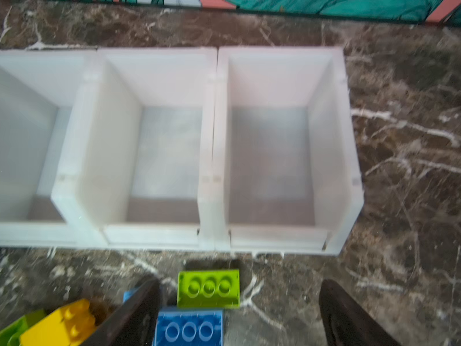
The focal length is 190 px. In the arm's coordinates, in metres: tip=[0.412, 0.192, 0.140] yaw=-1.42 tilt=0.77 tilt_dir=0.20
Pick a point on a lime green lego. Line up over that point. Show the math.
Lime green lego: pixel (208, 289)
Going straight down, the gripper lands at: (242, 263)
Offset right in the image ≈ -0.036 m
Offset up in the image ≈ -0.023 m
Image right, in the arm's axes = (cos(yaw), sin(yaw)) = (cos(-1.42), sin(-1.42)) = (0.150, -0.989)
Image up, in the arm's axes = (-sin(yaw), cos(yaw)) = (0.989, 0.150)
Move = offset right × image right + offset up × image up = -0.036 × (0.150, -0.989) + (-0.023) × (0.989, 0.150) = (-0.028, 0.032) m
Target = tip + move = (0.412, 0.192) + (-0.028, 0.032) = (0.384, 0.224) m
Length of the move = √((-0.028)² + 0.032²) = 0.043 m
Lined up already (within 0.02 m)? 0.043 ≥ 0.02, so no
